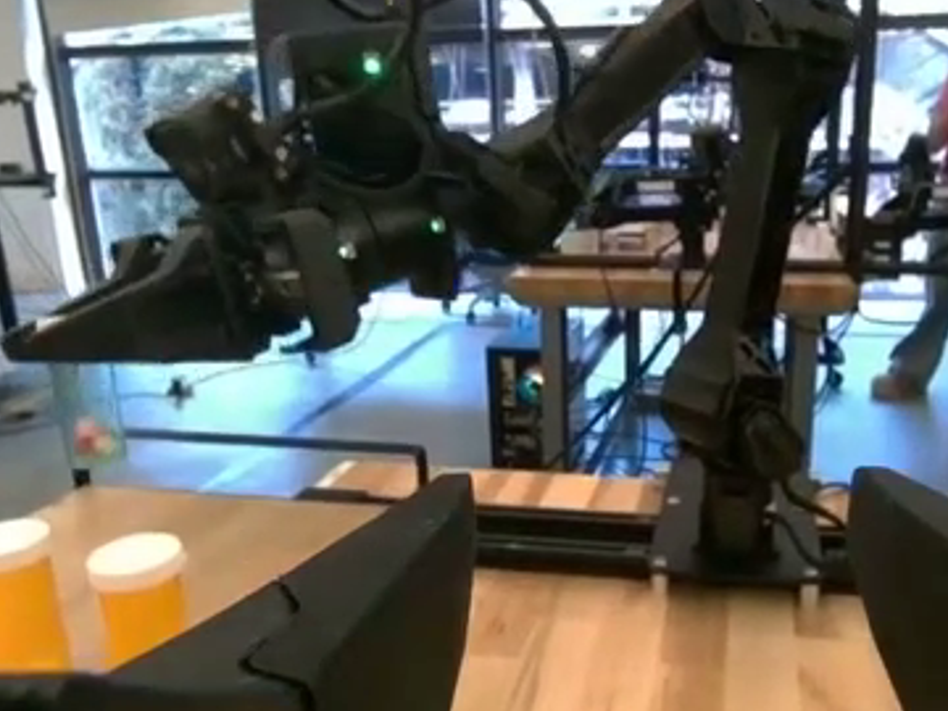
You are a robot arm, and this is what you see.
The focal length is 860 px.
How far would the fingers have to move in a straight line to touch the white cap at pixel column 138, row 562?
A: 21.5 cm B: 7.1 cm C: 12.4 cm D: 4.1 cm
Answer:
A: 21.5 cm
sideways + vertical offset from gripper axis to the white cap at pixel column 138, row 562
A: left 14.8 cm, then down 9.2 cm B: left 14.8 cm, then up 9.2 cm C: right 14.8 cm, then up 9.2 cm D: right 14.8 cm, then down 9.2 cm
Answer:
A: left 14.8 cm, then down 9.2 cm
